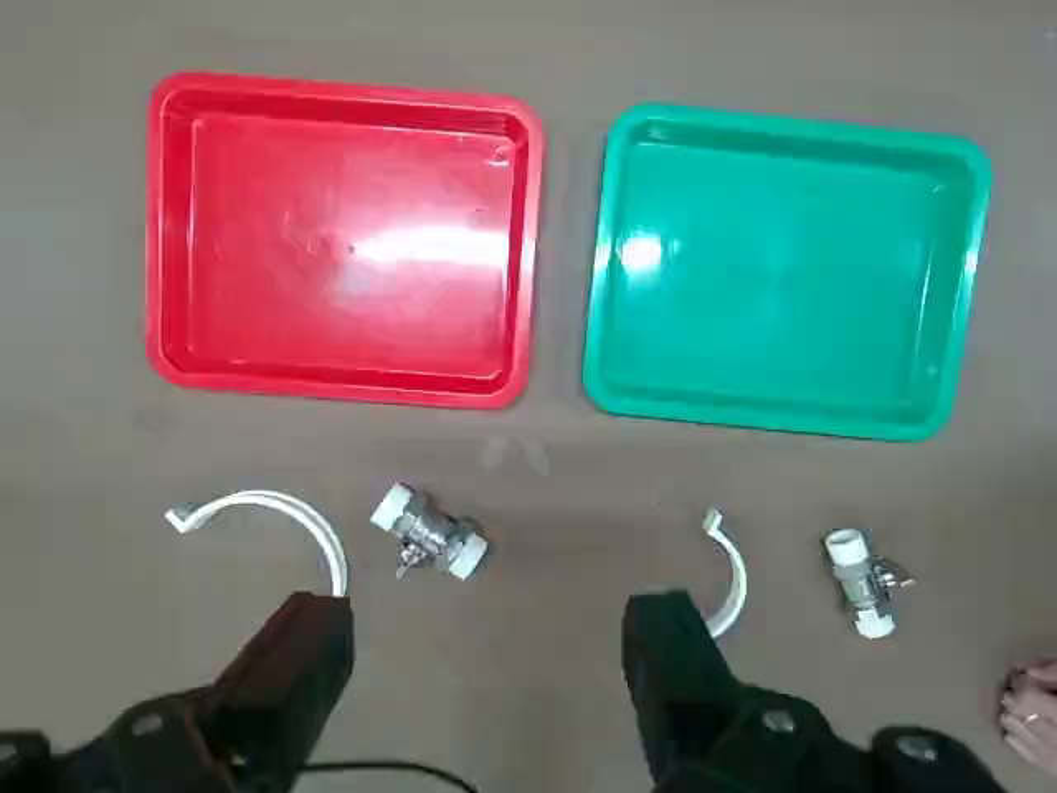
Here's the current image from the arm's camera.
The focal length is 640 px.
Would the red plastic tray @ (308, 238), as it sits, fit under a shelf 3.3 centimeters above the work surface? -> Yes
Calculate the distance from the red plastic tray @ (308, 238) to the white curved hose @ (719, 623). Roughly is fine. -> About 52 centimeters
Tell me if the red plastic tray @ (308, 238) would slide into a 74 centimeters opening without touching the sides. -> Yes
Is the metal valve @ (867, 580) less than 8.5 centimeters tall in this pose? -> Yes
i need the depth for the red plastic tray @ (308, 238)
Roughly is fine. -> About 57 centimeters
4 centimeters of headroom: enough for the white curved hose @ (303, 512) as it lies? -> Yes
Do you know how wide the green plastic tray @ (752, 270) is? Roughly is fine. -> About 33 centimeters
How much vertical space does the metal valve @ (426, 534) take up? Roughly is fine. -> About 3 centimeters
